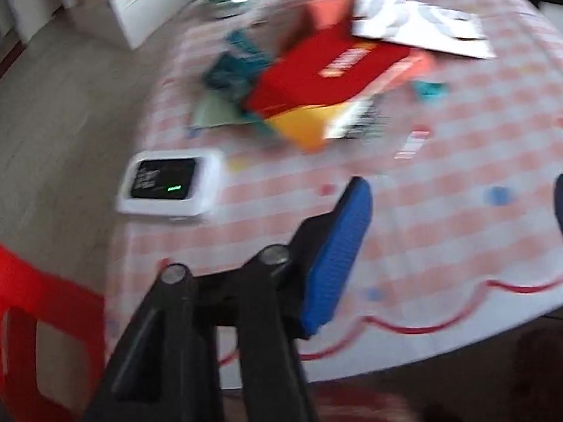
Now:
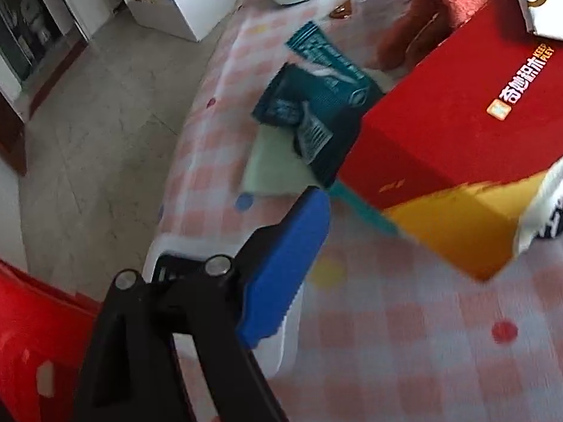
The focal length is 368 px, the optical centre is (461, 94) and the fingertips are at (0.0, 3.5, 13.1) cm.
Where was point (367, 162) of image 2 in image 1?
[260, 95]
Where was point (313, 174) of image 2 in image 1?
[239, 110]
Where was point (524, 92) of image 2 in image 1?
[343, 65]
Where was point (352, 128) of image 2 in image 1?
[258, 84]
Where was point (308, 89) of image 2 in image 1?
[238, 64]
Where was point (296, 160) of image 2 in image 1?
[229, 105]
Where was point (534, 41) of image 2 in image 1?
[358, 39]
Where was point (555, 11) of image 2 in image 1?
[376, 22]
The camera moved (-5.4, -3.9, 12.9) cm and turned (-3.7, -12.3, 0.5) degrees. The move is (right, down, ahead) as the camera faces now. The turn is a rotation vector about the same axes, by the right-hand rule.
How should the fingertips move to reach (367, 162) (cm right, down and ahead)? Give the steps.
Match in image 1: (260, 95)
Lens distortion: large, but it has little effect on this depth
Corrected for the turn = (260, 95) rotated by (3.7, 12.3, -0.5) degrees = (353, 73)
Parallax in y = 73 - 162 = -89 px
Pixels from centre = 73 - 94 = -21 px
Depth = (focal length * move down - pixels from centre * move ahead) / parallax = (368 * (-3.9) - (-21) * 12.9) / (-89) = (-1435.2 - (-270.9)) / (-89) = -1164.3 / (-89) = 13.1 cm
Right of the camera: about -3.5 cm
Down from the camera: about 2.5 cm
Offset = (right, down, depth) - fingertips = (-3.5, 2.5, 13.1) - (0.0, 3.5, 13.1) = (-3.5, -1.0, 0.0) cm
Between the fingers? maybe
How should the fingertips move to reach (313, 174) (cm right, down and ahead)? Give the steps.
Match in image 1: (239, 110)
Lens distortion: large, but it has little effect on this depth
Corrected for the turn = (239, 110) rotated by (3.7, 12.3, -0.5) degrees = (336, 87)
Parallax in y = 87 - 174 = -87 px
Pixels from centre = 87 - 94 = -7 px
Depth = (focal length * move down - pixels from centre * move ahead) / parallax = (368 * (-3.9) - (-7) * 12.9) / (-87) = (-1435.2 - (-90.3)) / (-87) = -1344.9 / (-87) = 15.5 cm
Right of the camera: about -6.7 cm
Down from the camera: about 3.6 cm
Offset = (right, down, depth) - fingertips = (-6.7, 3.6, 15.5) - (0.0, 3.5, 13.1) = (-6.7, 0.1, 2.4) cm
Between the fingers? no
